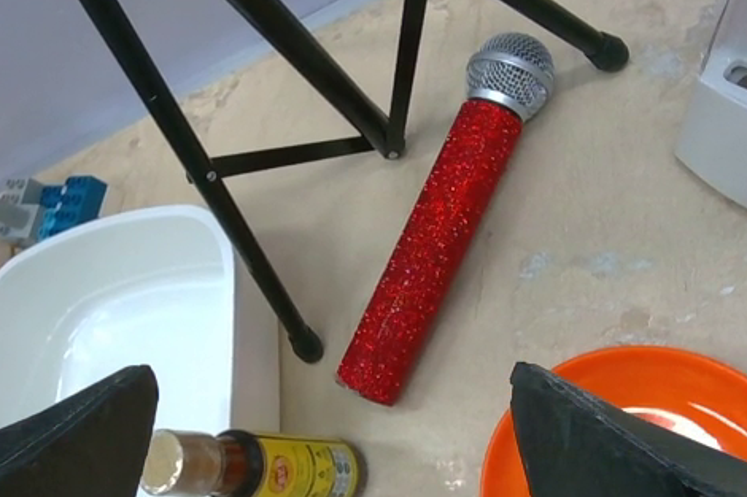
[request] If the red glitter microphone were moved slightly leftward in the frame, would it get farther from the bottle near 236,467 in the image?
[reply] no
[request] Which side of the red glitter microphone needs a block so the bottle near 236,467 can't slide sideways into it, right or left, from the camera's view?
[reply] left
[request] Cutting away the image from the top down, is the bottle near 236,467 gone before the red glitter microphone?
[reply] no
